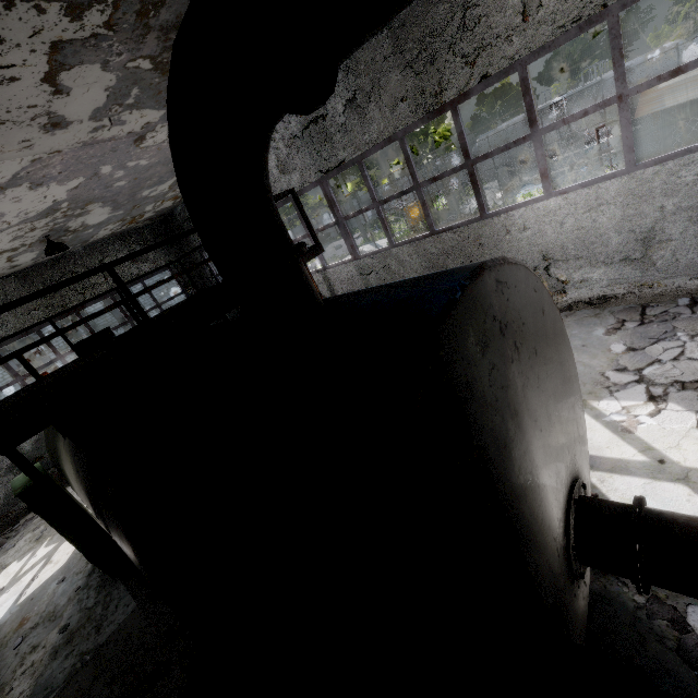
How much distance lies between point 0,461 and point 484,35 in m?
17.2

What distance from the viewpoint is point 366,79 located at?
7.70 m

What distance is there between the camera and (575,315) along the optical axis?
7.82 metres

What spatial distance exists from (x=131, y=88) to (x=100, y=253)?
10797 mm

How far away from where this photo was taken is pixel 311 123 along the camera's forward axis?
29.6 ft

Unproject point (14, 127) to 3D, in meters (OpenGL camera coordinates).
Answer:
(-4.34, 2.88, -4.53)

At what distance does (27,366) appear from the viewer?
738cm

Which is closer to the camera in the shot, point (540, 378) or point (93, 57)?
point (540, 378)

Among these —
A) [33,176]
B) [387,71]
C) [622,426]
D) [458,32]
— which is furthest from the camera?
[387,71]

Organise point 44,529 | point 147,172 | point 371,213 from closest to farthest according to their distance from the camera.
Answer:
point 147,172
point 44,529
point 371,213

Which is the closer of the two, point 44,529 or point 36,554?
point 36,554

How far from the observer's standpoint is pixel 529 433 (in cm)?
240

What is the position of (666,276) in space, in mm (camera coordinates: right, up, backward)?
(6106, 1393, -6703)

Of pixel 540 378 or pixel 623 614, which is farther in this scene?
pixel 623 614

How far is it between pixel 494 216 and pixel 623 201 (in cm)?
228

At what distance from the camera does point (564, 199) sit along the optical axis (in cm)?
692

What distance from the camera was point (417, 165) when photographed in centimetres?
4694

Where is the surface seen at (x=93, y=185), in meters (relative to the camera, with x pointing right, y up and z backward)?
(-5.69, 3.63, -7.77)

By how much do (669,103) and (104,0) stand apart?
1037cm

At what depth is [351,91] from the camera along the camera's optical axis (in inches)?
316

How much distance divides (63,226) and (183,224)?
5630mm

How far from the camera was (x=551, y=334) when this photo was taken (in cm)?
296

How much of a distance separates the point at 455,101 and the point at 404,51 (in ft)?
4.72
